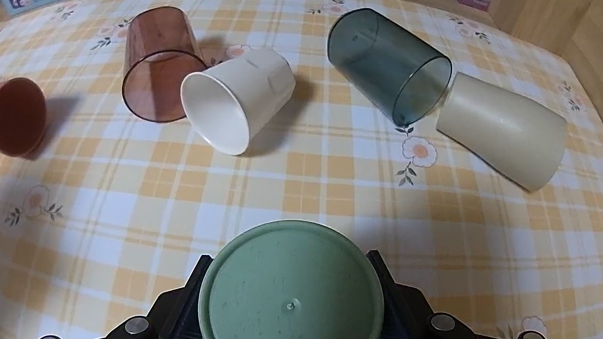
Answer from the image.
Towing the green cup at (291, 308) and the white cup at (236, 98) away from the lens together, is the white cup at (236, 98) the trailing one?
no
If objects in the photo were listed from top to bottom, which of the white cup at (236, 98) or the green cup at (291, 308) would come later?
the green cup
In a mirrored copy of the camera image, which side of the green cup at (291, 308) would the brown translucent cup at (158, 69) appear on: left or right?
right
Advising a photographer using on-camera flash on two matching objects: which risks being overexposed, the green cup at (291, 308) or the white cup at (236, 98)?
the green cup
